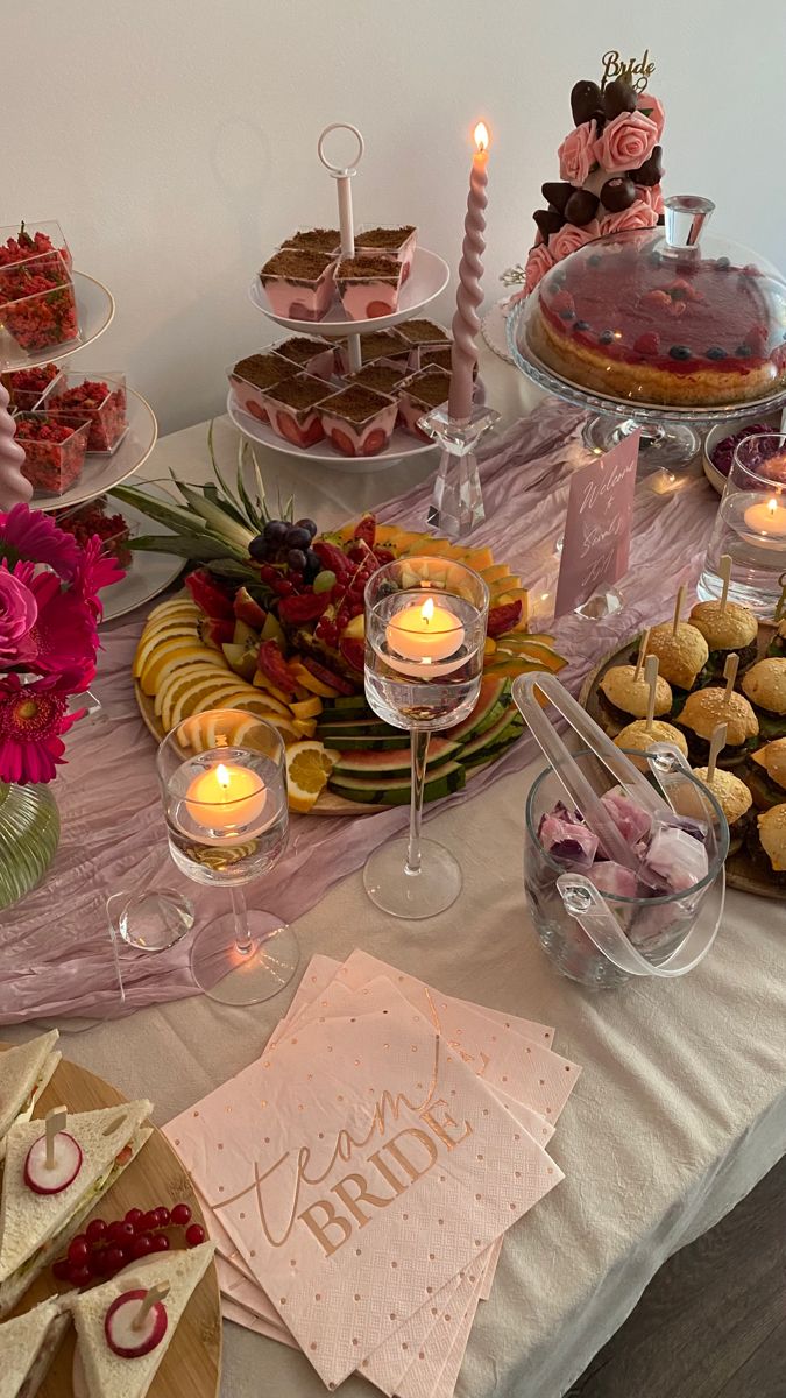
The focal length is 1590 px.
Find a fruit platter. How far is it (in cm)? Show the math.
Location: (318, 655)
Edge pixels: (154, 608), (515, 708)
Size in the image = sqrt((515 - 154)^2 + (708 - 608)^2) = 375 px
Physical size ≈ 28.2 cm
Depth = focal length * physical size / size in the image = 1590 * 28.2 / 375 = 119.6 cm
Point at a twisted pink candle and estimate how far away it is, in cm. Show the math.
Location: (471, 284)
Edge pixels: (459, 421), (481, 121)
Size in the image = sqrt((481 - 459)^2 + (421 - 121)^2) = 301 px
Physical size ≈ 24.6 cm
Depth = focal length * physical size / size in the image = 1590 * 24.6 / 301 = 129.9 cm
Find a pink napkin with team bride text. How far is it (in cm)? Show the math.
Location: (360, 1174)
Edge pixels: (324, 1378), (396, 987)
Size in the image = sqrt((396 - 324)^2 + (1378 - 987)^2) = 398 px
Physical size ≈ 23.7 cm
Depth = focal length * physical size / size in the image = 1590 * 23.7 / 398 = 94.7 cm
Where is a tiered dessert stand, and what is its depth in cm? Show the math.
Location: (349, 330)
Edge pixels: (325, 464), (359, 132)
Size in the image = sqrt((359 - 325)^2 + (464 - 132)^2) = 334 px
Physical size ≈ 30.4 cm
Depth = focal length * physical size / size in the image = 1590 * 30.4 / 334 = 144.7 cm
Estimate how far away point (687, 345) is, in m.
1.271
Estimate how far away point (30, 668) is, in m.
0.957
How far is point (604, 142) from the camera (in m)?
1.419
